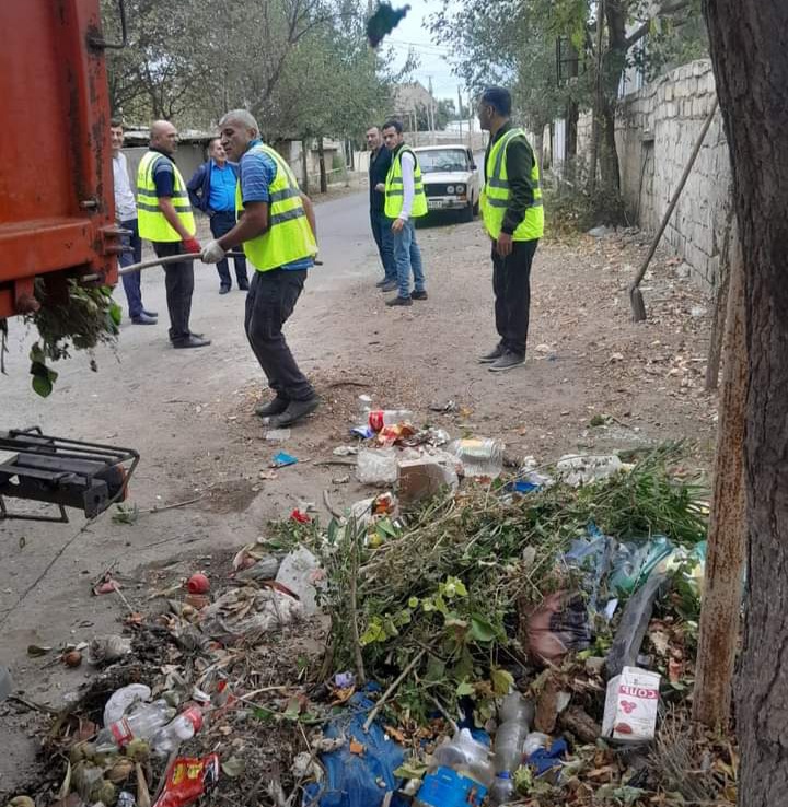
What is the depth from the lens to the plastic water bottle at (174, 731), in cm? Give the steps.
Edge pixels: (153, 751), (203, 710)
True size across the line of sight: about 19.7 cm
Size in the image = sqrt((203 - 153)^2 + (751 - 710)^2) = 65 px
Focal length: about 840 px
Distance from the camera = focal length * true size / size in the image = 840 * 19.7 / 65 = 254.6 cm
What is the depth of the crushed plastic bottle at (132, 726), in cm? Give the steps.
Edge pixels: (99, 747), (166, 701)
True size across the line of sight: about 25.5 cm
Size in the image = sqrt((166 - 99)^2 + (747 - 701)^2) = 81 px
Distance from the camera = focal length * true size / size in the image = 840 * 25.5 / 81 = 264.4 cm
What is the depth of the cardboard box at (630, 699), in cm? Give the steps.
Edge pixels: (631, 666), (631, 742)
True size across the line of sight: about 21.7 cm
Size in the image = 742 - 666 = 76 px
Distance from the camera = focal length * true size / size in the image = 840 * 21.7 / 76 = 239.8 cm
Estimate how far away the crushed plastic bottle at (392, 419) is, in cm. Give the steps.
Edge pixels: (367, 422), (412, 419)
True size across the line of sight: about 28.3 cm
Size in the image = sqrt((412 - 367)^2 + (422 - 419)^2) = 45 px
Distance from the camera = focal length * true size / size in the image = 840 * 28.3 / 45 = 528.3 cm
